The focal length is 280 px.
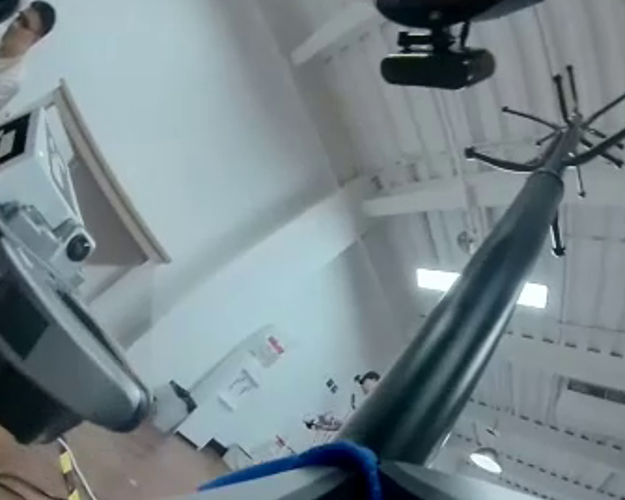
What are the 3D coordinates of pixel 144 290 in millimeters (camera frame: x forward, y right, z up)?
(2131, -1331, -258)

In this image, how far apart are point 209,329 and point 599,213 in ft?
10.964

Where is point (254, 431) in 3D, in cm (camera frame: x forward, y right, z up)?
(261.5, -69.9, -188.9)

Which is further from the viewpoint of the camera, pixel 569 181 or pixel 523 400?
pixel 523 400

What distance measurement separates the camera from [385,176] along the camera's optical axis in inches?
123.56

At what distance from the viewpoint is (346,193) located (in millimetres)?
3027

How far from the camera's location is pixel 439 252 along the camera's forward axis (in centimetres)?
322.8

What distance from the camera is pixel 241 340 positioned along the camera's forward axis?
244.5 centimetres

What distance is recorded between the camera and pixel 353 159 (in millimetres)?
3169

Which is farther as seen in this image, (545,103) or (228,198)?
(228,198)

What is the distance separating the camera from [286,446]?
2.720 metres

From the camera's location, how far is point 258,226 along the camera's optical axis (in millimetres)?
2663

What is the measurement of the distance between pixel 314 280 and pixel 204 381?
4.944 feet

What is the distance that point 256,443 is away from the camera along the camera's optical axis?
2.609m

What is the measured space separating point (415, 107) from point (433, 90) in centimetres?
25.5

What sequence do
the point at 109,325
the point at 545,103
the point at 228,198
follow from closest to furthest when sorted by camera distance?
the point at 545,103, the point at 109,325, the point at 228,198

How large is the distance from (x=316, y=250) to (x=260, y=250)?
23.67 inches

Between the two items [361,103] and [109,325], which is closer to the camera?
[109,325]

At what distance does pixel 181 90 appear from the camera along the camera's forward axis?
2239 mm

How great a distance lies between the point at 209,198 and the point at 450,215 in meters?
2.322

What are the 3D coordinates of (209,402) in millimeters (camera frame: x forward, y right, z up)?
(2122, -914, -1219)

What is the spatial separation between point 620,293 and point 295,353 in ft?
11.145

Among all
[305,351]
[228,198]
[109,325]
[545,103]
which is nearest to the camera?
[545,103]
